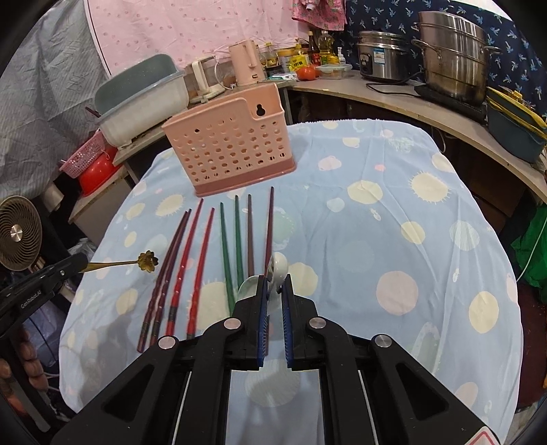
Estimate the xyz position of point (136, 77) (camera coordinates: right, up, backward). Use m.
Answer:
(-0.618, 0.682, -0.603)

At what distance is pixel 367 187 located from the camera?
11.15 inches

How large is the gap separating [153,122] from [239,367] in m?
0.900

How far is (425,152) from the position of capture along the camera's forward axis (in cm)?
29.7

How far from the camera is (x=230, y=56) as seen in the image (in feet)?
2.588

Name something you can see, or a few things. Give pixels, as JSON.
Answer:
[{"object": "gold spoon", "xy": [132, 263]}]

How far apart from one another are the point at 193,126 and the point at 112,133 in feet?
2.074

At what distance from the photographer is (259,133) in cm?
29.5

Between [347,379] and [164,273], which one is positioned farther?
[164,273]

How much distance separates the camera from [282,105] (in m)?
0.879

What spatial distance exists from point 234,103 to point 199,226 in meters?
0.188

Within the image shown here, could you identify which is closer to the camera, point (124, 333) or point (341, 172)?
point (124, 333)

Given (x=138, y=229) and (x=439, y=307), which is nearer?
(x=439, y=307)

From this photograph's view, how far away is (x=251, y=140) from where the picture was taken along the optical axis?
11.90 inches

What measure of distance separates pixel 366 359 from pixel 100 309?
361mm

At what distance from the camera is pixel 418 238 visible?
0.208 m

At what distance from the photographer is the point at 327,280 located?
0.209 m

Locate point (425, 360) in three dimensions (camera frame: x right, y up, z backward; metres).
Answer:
(0.134, -0.116, -0.125)
